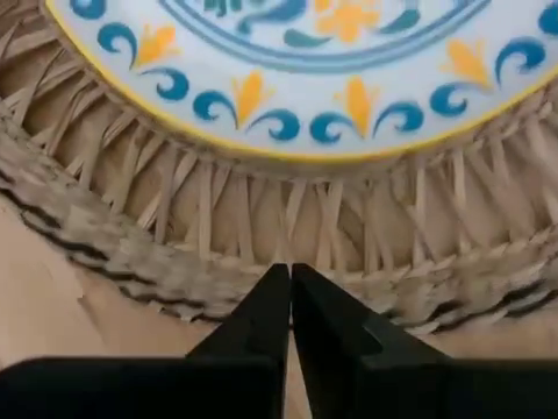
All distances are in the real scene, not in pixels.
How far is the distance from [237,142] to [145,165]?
0.127 ft

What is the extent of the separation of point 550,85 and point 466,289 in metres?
0.081

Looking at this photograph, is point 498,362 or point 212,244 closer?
point 498,362

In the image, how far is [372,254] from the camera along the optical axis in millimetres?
149

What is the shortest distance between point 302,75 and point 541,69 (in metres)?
0.086

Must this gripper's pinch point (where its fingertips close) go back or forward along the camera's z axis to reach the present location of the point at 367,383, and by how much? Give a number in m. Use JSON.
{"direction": "back", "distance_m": 0.055}

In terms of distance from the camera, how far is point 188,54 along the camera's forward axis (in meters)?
0.140

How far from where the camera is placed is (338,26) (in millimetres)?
140

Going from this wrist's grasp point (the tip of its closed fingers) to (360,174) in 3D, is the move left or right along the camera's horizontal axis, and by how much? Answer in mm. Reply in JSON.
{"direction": "right", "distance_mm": 28}

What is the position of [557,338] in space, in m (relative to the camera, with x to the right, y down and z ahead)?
(0.110, 0.051, 0.156)

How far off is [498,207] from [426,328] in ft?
0.179

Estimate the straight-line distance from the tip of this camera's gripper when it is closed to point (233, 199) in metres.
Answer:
0.051

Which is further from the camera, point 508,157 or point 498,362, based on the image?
point 508,157

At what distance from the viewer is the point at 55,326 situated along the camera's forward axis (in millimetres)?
153

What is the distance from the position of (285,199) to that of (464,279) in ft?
0.247

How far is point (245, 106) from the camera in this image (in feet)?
0.469

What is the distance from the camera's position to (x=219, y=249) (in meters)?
0.149

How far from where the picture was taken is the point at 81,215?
14.8cm

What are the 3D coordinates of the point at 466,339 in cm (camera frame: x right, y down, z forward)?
(7.4, 5.1, 15.4)

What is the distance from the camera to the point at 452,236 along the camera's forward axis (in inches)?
5.92

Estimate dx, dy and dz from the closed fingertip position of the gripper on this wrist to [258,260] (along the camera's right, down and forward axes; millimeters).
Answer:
(-11, 1, 40)

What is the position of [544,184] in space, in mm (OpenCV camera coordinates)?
(101, -10, 150)

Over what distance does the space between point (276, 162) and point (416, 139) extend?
5.4 cm

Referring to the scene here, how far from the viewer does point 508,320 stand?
15.4 cm
